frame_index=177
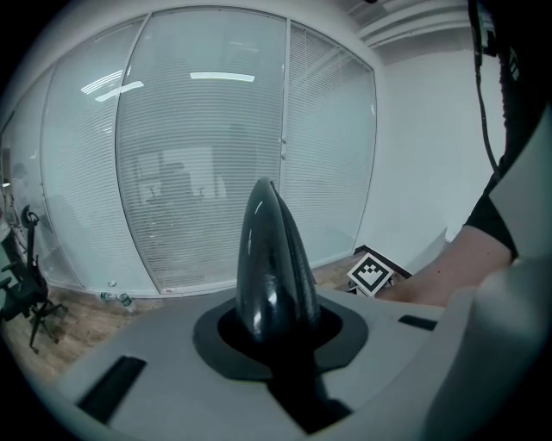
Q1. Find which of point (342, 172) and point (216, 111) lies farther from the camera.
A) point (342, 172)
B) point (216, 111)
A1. A) point (342, 172)

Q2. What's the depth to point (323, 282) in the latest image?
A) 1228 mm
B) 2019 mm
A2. A) 1228 mm

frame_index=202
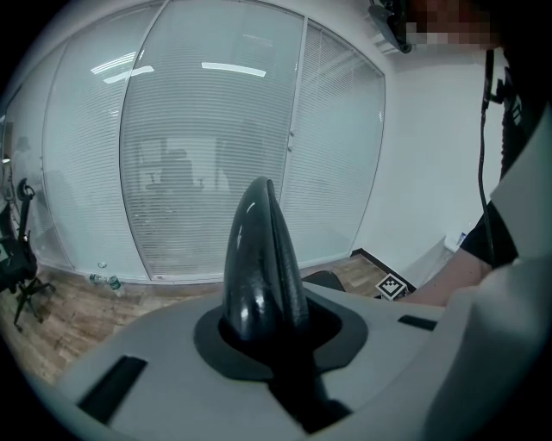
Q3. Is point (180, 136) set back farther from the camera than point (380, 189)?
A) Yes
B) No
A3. B) No

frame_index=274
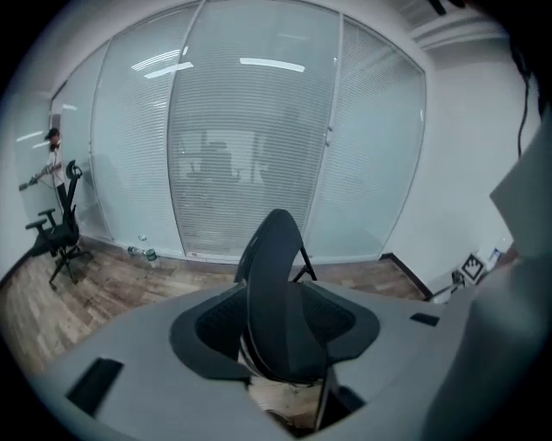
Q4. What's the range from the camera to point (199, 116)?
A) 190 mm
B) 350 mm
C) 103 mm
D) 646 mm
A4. D) 646 mm

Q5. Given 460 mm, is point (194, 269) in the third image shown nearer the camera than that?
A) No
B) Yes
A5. A) No

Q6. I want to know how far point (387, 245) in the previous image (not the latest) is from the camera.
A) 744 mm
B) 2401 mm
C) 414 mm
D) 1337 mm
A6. D) 1337 mm

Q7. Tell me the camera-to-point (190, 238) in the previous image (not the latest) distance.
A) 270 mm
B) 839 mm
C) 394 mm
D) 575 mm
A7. B) 839 mm

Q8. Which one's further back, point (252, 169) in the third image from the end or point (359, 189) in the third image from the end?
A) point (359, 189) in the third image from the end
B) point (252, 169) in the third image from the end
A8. A) point (359, 189) in the third image from the end

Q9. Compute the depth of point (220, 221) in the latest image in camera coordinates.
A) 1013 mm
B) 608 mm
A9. A) 1013 mm

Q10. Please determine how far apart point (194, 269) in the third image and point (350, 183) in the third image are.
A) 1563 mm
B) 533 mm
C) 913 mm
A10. A) 1563 mm

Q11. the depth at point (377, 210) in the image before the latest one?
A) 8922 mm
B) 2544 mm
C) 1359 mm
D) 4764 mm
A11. C) 1359 mm

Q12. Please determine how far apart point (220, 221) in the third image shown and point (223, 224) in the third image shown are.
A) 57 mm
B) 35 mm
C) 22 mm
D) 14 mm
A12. B) 35 mm

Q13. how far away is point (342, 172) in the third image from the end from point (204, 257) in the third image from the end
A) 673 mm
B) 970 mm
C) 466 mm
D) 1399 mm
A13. D) 1399 mm

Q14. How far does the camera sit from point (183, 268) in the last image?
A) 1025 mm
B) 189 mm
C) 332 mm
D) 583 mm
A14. A) 1025 mm

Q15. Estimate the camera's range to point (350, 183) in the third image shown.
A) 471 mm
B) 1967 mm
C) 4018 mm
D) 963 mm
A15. D) 963 mm

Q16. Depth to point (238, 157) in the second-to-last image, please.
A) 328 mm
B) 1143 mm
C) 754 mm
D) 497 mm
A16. C) 754 mm

